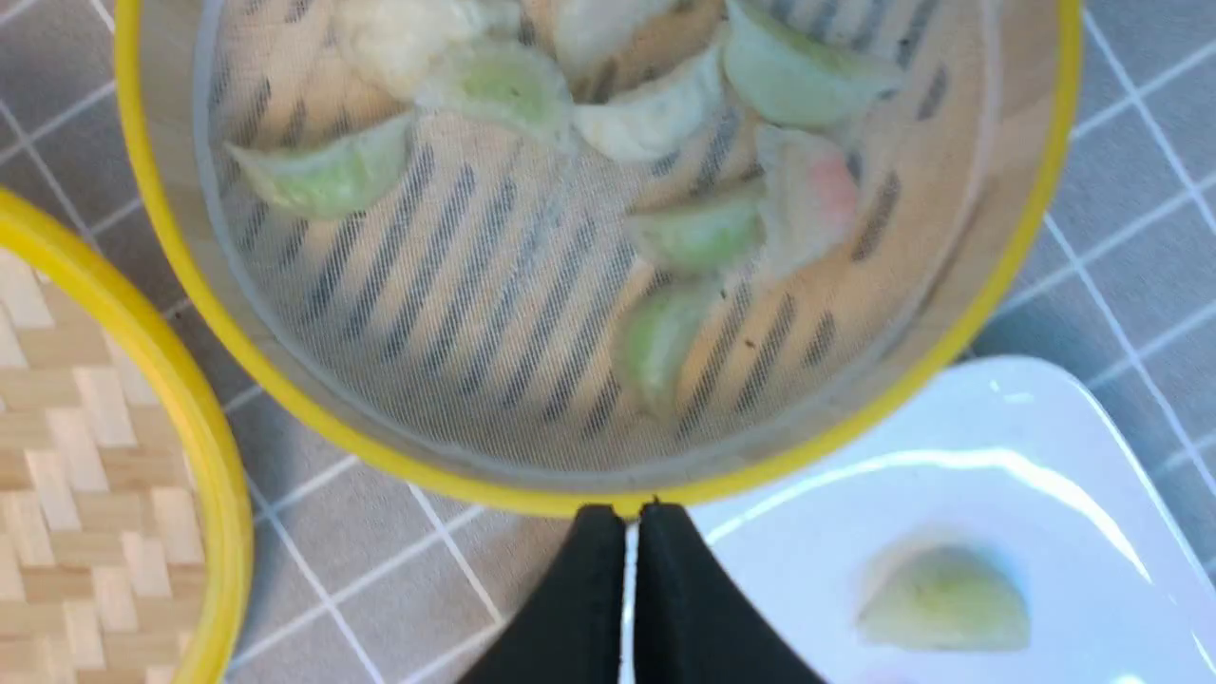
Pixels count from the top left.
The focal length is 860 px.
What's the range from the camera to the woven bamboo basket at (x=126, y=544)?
Roughly 0.282 m.
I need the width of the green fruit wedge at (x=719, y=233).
I'd put it at 0.023 m.
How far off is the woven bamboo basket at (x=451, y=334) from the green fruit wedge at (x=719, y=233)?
Looks like 0.089 m.
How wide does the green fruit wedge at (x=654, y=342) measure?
Somewhere near 0.023 m.
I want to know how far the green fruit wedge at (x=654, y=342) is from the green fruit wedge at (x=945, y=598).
Roughly 0.127 m.
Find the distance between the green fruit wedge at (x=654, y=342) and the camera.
0.270 m from the camera.
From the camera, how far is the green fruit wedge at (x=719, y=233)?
Around 0.257 m.
